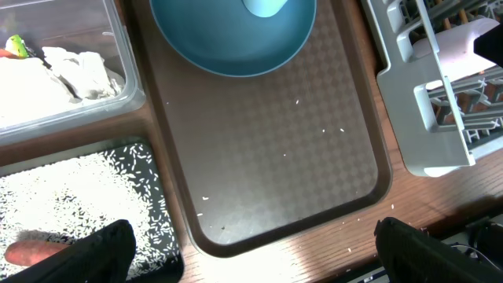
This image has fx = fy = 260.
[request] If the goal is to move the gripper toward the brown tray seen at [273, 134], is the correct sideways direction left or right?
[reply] right
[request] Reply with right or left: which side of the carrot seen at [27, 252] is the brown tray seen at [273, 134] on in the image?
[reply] right
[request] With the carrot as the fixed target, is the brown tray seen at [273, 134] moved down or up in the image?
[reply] down
